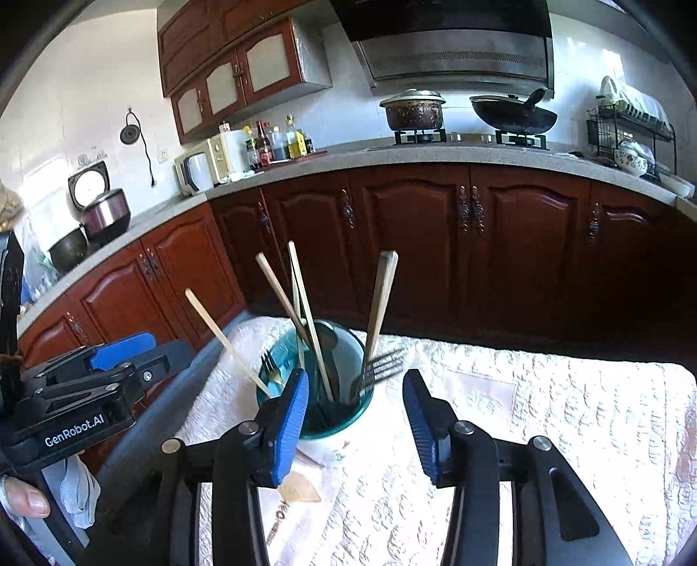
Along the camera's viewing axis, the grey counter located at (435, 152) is 657 mm out.
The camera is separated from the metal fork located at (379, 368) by 179 mm.
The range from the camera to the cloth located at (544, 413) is 256 mm.
